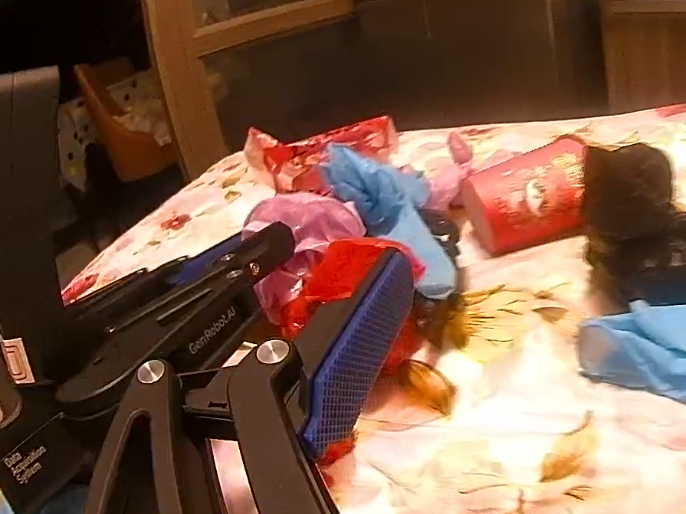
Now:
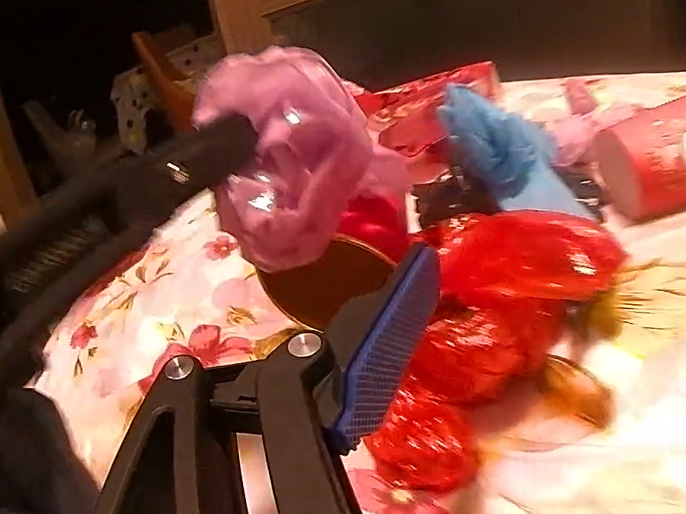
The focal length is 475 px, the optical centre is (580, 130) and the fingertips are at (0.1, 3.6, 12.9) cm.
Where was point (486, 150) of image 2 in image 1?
[359, 197]
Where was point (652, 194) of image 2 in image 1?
[502, 232]
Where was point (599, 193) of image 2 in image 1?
[455, 231]
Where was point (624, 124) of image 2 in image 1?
[480, 173]
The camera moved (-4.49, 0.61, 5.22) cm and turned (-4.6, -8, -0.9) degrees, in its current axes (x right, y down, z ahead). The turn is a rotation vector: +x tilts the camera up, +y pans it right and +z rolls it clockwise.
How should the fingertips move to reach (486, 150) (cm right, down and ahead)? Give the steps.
Match in image 1: (359, 197)
Lens distortion: too large to triangulate
Depth by eye ≈ 20.0 cm
Right of the camera = (x − centre x) × depth ÷ focal length = (486 − 580) × 20.0 ÷ 475 = -4.0 cm
Down from the camera = (y − centre y) × depth ÷ focal length = (150 − 130) × 20.0 ÷ 475 = 0.8 cm
Offset = (right, down, depth) − fingertips = (-4.0, 0.8, 20.0) − (0.1, 3.6, 12.9) = (-4.1, -2.8, 7.1) cm
Is that point where the fingertips would close? no
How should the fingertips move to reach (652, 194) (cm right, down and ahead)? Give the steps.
Match in image 1: (502, 232)
Lens distortion: small
Without the rotation = (502, 232) rotated by (4.6, 8, 0.9) degrees = (568, 191)
Parallax in x = 568 − 652 = -84 px
Pixels from centre = 568 − 580 = -12 px
Depth = (focal length × move right − pixels from centre × move ahead) ÷ parallax = (475 × (-4.49) − (-12) × 5.22) ÷ (-84) = (-2132.75 − (-62.64)) ÷ (-84) = -2070.11 ÷ (-84) = 24.6 cm
Right of the camera = (x − centre x) × depth ÷ focal length = (652 − 580) × 24.6 ÷ 475 = 3.7 cm
Down from the camera = (y − centre y) × depth ÷ focal length = (194 − 130) × 24.6 ÷ 475 = 3.3 cm
Offset = (right, down, depth) − fingertips = (3.7, 3.3, 24.6) − (0.1, 3.6, 12.9) = (3.6, -0.3, 11.7) cm
Is that point where the fingertips would close? no
